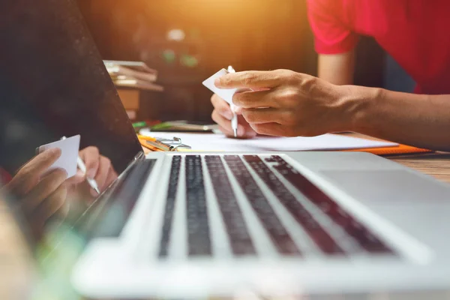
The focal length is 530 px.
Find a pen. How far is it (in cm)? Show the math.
Location: (232, 109)
Endpoints: (230, 66), (235, 136)
Span in pixels = √((235 - 230)² + (136 - 66)²) = 70 px
True span ≈ 12.0 cm
Distance from the camera = focal length · true span / span in pixels = 530 · 12.0 / 70 = 90.9 cm
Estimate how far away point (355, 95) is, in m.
0.78
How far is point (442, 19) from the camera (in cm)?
117.7
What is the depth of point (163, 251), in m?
0.43
